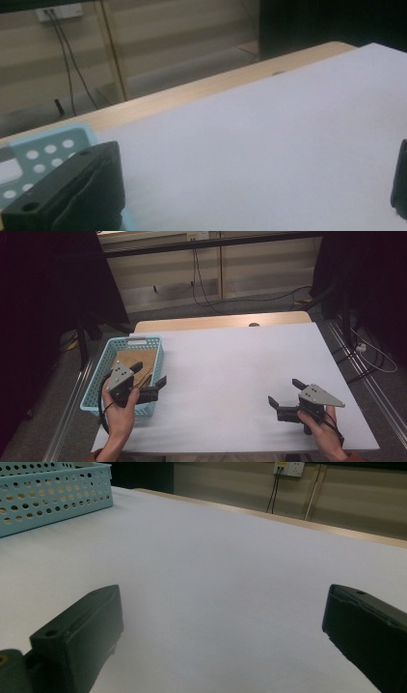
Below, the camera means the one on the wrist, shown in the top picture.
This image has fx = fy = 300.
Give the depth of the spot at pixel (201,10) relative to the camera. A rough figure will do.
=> Roughly 65 inches.
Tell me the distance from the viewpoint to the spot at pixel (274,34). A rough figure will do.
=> Estimated at 62 inches.
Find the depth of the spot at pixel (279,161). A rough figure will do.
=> It's about 14 inches away.
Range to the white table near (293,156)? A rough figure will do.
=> Maybe 14 inches.
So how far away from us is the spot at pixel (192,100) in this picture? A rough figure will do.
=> Roughly 21 inches.
